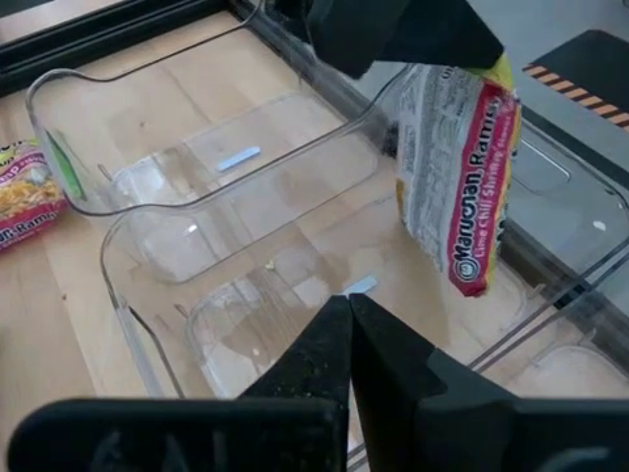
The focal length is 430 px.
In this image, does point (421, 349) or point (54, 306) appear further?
point (54, 306)

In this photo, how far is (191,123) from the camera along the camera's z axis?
0.428 meters

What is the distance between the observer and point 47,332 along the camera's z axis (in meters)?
0.304

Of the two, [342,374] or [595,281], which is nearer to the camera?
[342,374]

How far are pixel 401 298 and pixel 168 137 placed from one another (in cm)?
27.7

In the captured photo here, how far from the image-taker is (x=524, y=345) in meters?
0.286

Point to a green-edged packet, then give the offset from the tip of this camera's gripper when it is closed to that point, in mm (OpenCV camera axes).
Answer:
[455, 177], offset (68, -51, 118)

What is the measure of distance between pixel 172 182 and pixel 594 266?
340 millimetres

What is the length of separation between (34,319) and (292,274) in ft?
0.652

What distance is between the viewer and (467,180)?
222 millimetres

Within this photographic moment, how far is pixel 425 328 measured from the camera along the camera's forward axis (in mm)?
295

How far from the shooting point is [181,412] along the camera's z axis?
3.4 cm

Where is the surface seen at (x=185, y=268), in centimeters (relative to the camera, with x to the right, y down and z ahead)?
(-10.2, 2.5, 33.1)

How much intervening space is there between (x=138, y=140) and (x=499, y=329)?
14.37 inches

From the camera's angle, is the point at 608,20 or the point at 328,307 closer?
the point at 328,307

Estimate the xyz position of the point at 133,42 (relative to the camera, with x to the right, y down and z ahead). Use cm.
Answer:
(-22.3, -23.8, 51.0)

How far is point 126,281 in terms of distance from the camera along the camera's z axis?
0.326 m

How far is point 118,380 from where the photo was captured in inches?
11.14
